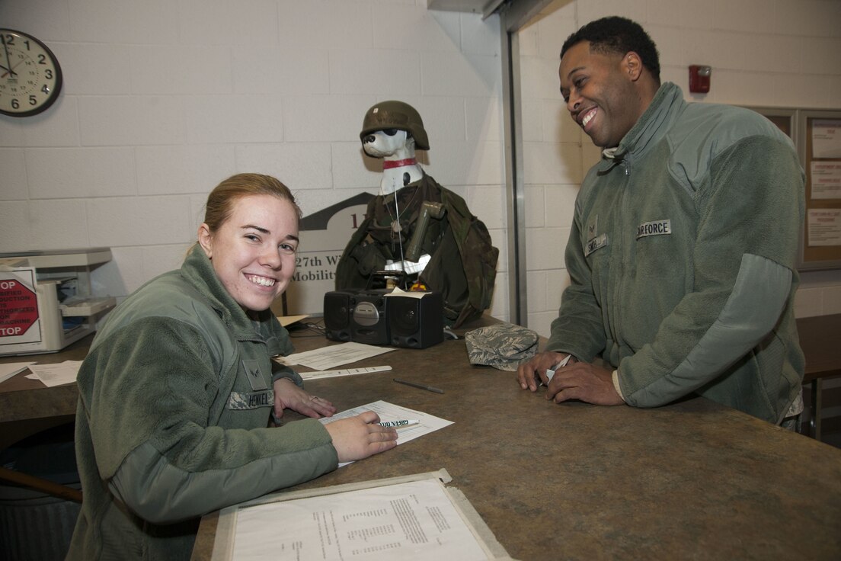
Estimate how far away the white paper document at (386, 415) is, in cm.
125.9
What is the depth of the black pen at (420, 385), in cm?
149.0
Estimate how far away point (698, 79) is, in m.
3.379
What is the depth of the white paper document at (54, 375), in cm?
188.2
